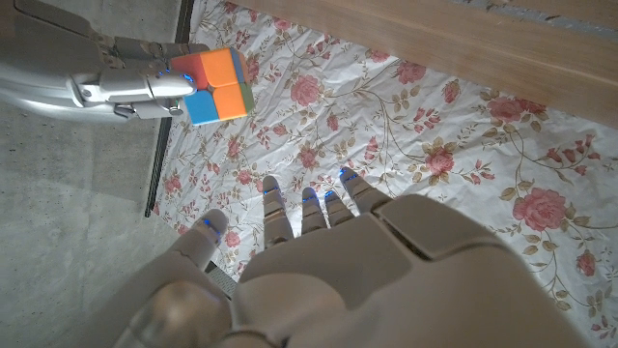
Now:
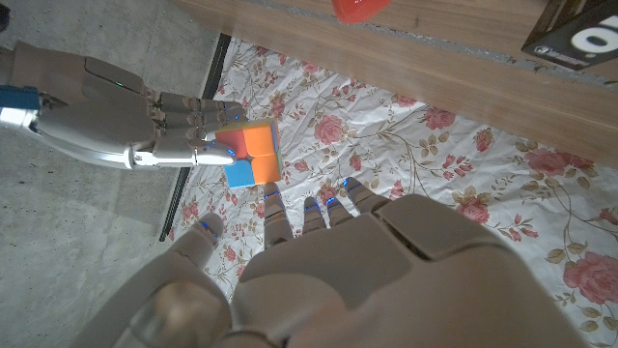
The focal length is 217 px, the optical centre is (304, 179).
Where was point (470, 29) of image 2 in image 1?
out of view
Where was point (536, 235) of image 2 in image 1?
[493, 177]
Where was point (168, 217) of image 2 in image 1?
[151, 193]
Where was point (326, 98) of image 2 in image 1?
[301, 56]
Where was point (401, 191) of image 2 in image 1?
[375, 147]
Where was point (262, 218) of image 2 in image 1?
[245, 186]
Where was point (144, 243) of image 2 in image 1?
[129, 219]
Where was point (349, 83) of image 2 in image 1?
[323, 39]
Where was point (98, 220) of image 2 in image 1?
[75, 199]
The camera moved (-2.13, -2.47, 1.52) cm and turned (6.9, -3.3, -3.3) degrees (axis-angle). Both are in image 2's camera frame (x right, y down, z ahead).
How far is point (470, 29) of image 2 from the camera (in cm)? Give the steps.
Match in image 1: out of view, so can't triangulate
Depth ≈ 23.3 cm
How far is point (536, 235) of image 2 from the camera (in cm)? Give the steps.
Match in image 1: (493, 177)
Lens distortion: small
Corrected for the turn = (493, 177) rotated by (-6.9, 3.3, 3.3) degrees = (517, 216)
Shift in x = 517 - 536 = -19 px
Pixels from centre = 517 - 304 = 213 px
Depth = (focal length × move right - pixels from centre × move ahead) / shift = (217 × (-2.13) - 213 × 1.52) / (-19) = (-462.21 - 323.76) / (-19) = -785.97 / (-19) = 41.4 cm
